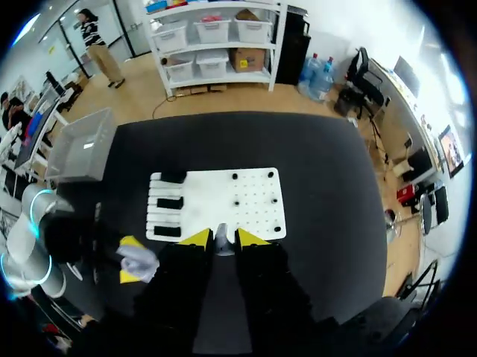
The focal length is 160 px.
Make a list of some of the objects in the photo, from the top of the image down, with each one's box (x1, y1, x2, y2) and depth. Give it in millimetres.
white metal shelf: [157, 34, 276, 57], 1020 mm
cardboard box: [230, 48, 265, 73], 1298 mm
white storage bin: [196, 49, 229, 78], 1241 mm
blue water bottle: [298, 53, 320, 97], 1291 mm
white storage bin: [165, 54, 194, 83], 1307 mm
blue water bottle: [309, 57, 334, 103], 1275 mm
white metal shelf: [169, 63, 271, 89], 1451 mm
cardboard box: [209, 84, 227, 91], 1529 mm
cardboard box: [191, 85, 208, 94], 1531 mm
white pegboard: [146, 168, 286, 242], 324 mm

